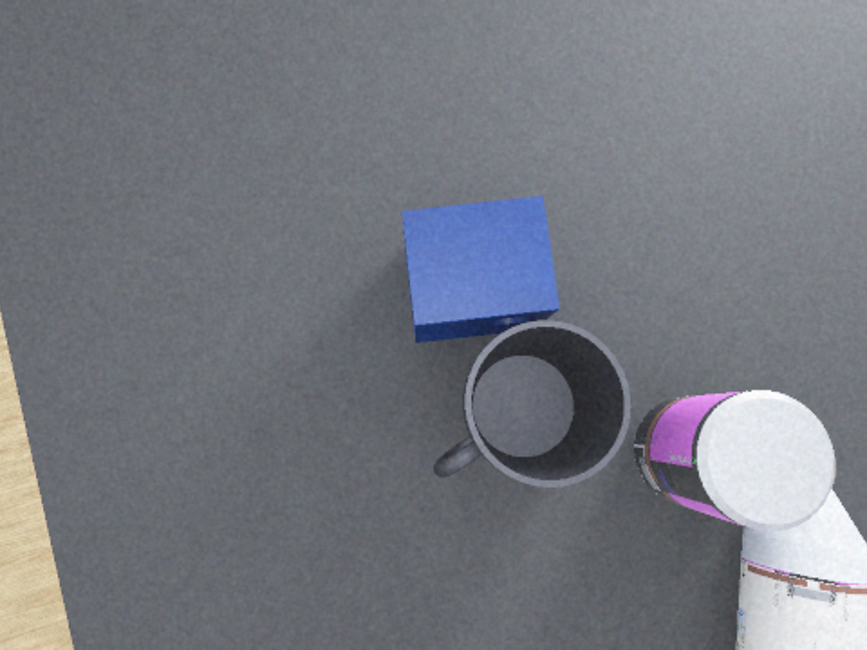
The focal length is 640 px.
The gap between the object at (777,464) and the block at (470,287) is 9.7 centimetres.
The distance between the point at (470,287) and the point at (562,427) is 13.4 centimetres.
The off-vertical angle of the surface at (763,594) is 23°.
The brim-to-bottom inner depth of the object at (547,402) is 8.8 centimetres.
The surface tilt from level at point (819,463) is 0°.
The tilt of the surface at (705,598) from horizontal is 0°.
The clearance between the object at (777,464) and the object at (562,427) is 3.4 centimetres.
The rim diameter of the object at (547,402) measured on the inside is 8.6 centimetres.
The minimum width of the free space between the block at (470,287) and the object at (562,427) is 0.6 centimetres.
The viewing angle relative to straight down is 9°.
